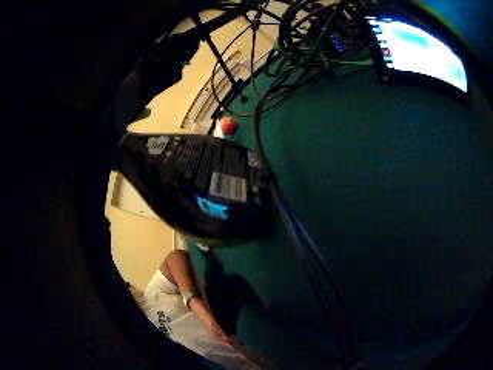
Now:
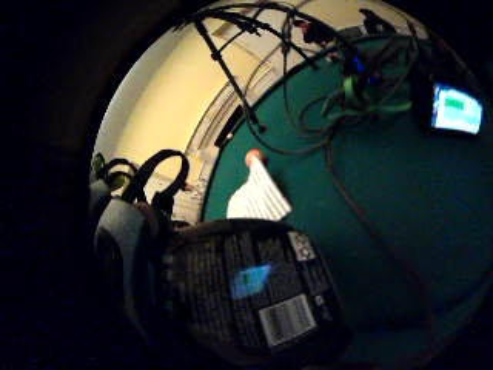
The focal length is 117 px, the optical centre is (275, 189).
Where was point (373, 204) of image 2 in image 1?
[302, 152]
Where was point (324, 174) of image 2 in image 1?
[269, 129]
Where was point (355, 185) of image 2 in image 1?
[289, 135]
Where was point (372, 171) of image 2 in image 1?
[308, 119]
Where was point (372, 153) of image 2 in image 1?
[314, 102]
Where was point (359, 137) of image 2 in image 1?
[308, 91]
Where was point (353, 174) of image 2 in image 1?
[291, 125]
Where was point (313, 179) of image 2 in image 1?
[261, 135]
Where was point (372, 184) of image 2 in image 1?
[305, 131]
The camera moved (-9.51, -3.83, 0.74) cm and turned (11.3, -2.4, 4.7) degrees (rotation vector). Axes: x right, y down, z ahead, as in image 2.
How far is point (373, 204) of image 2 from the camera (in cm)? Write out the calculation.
Match in image 1: (302, 152)
Lens distortion: too large to triangulate
Depth by eye ~ 12.2 cm
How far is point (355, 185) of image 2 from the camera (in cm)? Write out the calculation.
Match in image 1: (289, 135)
Lens distortion: too large to triangulate
Depth by eye ~ 14.9 cm
